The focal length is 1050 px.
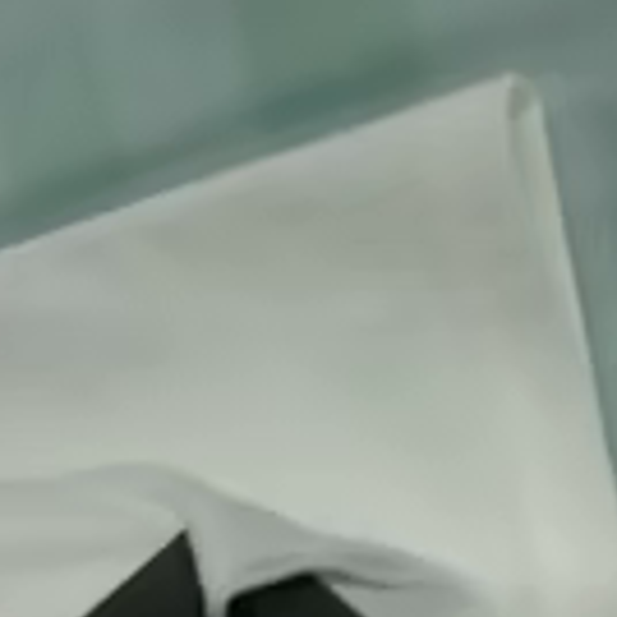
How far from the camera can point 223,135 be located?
0.768 ft

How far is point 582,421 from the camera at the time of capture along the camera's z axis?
0.205 metres

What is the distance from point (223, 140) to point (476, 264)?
0.063 m

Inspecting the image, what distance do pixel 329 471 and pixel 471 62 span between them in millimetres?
92

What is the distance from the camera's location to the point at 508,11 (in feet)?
0.640

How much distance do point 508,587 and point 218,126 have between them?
11.6 centimetres

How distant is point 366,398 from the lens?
0.748 feet

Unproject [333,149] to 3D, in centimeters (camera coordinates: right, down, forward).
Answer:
(0.5, -3.3, 21.9)

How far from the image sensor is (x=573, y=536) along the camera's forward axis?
0.688 ft

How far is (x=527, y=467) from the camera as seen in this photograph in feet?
0.697

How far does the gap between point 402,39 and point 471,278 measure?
0.048m

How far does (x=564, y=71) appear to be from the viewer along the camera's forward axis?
0.631ft

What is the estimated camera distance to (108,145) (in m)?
0.252

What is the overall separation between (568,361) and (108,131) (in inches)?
4.71

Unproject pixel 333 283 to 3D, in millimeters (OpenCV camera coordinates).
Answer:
(5, -5, 227)

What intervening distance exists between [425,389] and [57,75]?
11.8cm

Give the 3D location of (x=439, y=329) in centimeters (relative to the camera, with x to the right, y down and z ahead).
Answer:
(2.7, 0.4, 21.8)

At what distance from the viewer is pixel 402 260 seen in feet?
0.718
